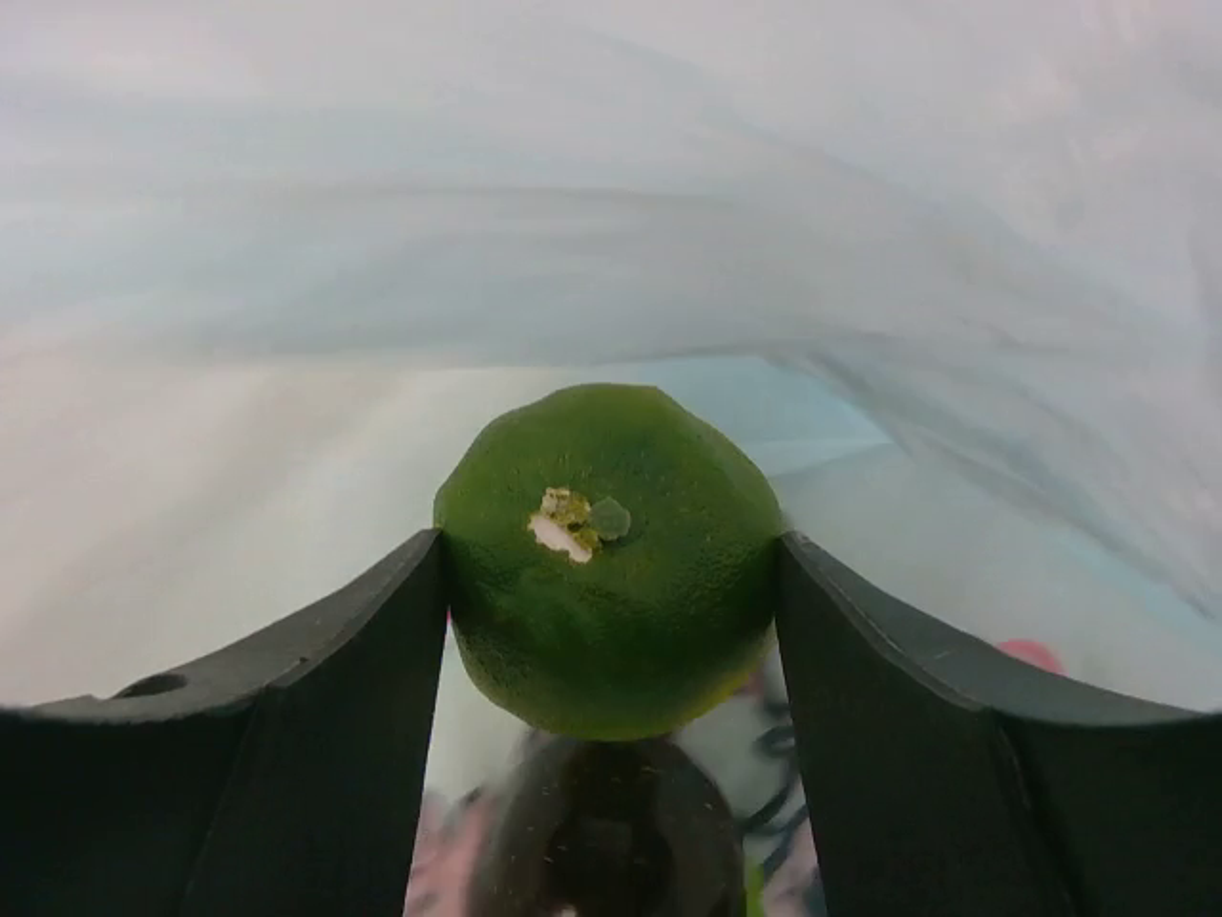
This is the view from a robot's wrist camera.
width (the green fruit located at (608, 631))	62 mm.
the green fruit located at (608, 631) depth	129 mm.
